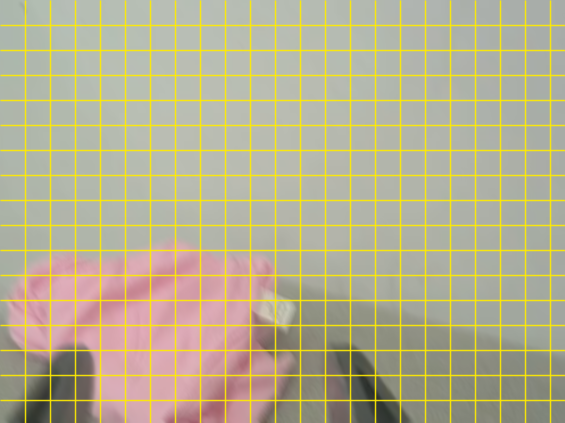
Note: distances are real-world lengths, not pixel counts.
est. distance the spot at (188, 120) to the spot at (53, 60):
0.210 m
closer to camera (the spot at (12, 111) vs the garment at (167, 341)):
the garment at (167, 341)
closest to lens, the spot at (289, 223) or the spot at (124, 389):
the spot at (124, 389)
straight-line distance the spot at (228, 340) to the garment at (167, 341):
0.039 m
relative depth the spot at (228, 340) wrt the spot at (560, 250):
-0.298 m
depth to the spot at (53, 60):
0.792 m
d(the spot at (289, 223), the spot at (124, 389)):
0.450 m
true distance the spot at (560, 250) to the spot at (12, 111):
0.725 m
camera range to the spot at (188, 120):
0.751 m
